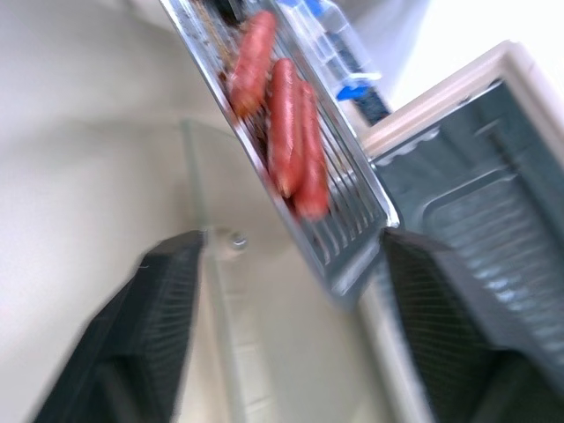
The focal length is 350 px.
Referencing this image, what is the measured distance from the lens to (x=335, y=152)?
0.849 ft

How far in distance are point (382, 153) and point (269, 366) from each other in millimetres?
220

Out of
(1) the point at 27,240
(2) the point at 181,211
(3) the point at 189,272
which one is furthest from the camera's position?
(2) the point at 181,211

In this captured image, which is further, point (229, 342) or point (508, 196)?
point (508, 196)

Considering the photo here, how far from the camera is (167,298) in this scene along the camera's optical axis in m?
0.069

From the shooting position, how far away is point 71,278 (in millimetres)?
151

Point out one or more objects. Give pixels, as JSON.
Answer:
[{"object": "open door", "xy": [219, 291]}]

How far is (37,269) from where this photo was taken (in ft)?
0.469

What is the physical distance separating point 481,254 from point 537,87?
0.669 feet

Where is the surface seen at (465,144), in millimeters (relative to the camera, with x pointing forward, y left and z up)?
(311, -170, 61)

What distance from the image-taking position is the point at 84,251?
160 mm

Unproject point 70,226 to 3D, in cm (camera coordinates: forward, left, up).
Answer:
(16.1, 9.7, -0.7)

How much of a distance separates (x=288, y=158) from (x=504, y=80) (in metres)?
0.199

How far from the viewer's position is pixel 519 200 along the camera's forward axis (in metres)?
0.350

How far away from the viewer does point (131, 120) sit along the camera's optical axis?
22.5cm

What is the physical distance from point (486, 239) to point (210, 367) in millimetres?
337

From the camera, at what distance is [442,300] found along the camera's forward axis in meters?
0.067

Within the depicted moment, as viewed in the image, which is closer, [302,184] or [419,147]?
[302,184]
